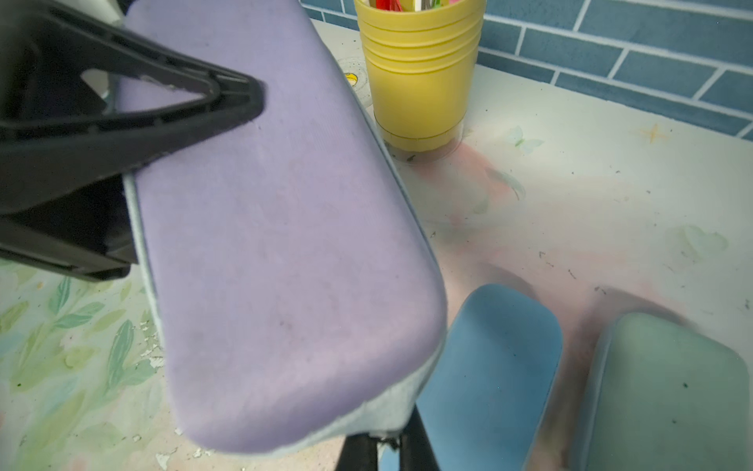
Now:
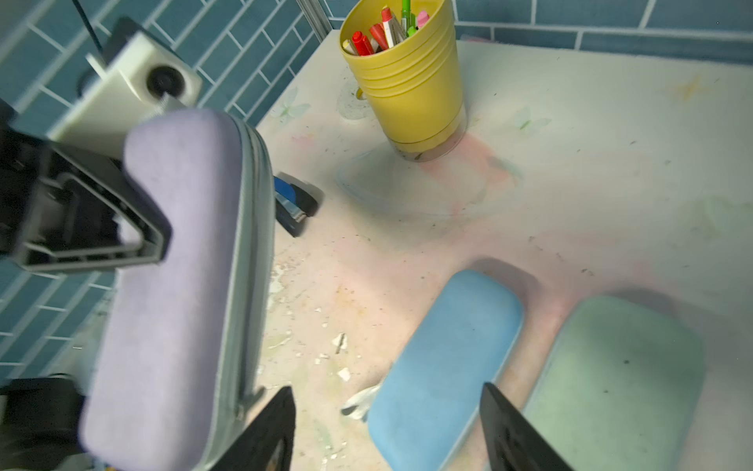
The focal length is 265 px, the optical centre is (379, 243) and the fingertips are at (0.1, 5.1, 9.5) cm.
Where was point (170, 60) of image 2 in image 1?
out of view
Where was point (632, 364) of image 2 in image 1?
[687, 385]
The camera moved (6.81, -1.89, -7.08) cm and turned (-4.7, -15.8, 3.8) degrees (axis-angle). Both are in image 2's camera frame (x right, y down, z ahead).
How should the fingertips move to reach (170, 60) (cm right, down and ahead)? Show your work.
In image 1: out of view, so can't triangulate
Estimated depth ~ 16.2 cm
Right of the camera ~ -12.9 cm
Down from the camera ~ -10.5 cm
From the fingertips = (right, down, depth) - fingertips = (-12.9, -10.5, 16.2) - (0.1, 5.1, 9.5) = (-13.0, -15.6, 6.7) cm
Between the fingers? no
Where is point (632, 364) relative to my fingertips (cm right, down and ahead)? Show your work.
In image 1: (687, 385)
Lens distortion: small
With the camera's turn undone = (687, 385) rotated by (4.7, 15.8, -3.8) degrees = (936, 391)
Shift in x = 936 - 632 = 304 px
Pixels from centre = 936 - 379 = 557 px
Depth = (focal length * move right - pixels from centre * move ahead) / shift = (265 * 6.81 - 557 * (-7.08)) / 304 = (1804.65 - (-3943.56)) / 304 = 5748.21 / 304 = 18.9 cm
Right of the camera ~ 18.1 cm
Down from the camera ~ 8.0 cm
From the fingertips = (right, down, depth) - fingertips = (18.1, 8.0, 18.9) - (0.1, 5.1, 9.5) = (18.0, 2.9, 9.4) cm
Between the fingers? no
